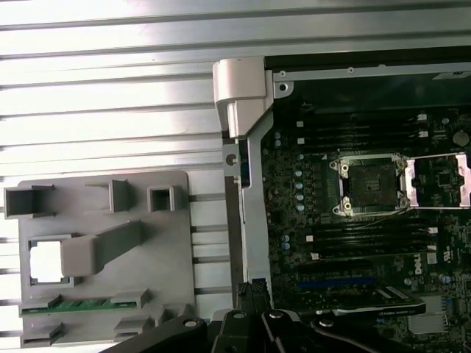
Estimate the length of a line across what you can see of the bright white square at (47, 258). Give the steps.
Actual size: about 5.1 cm
Opposite edges: (47, 241), (47, 282)
Size in the image = 282 - 241 = 41 px
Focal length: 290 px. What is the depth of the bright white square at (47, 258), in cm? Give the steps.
Depth = focal length * actual size / size in the image = 290 * 5.1 / 41 = 36.1 cm
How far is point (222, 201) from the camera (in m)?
0.377
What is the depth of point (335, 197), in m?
0.356
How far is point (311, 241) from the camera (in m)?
0.347
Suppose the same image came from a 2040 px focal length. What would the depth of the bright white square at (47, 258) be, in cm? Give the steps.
Depth = focal length * actual size / size in the image = 2040 * 5.1 / 41 = 253.8 cm
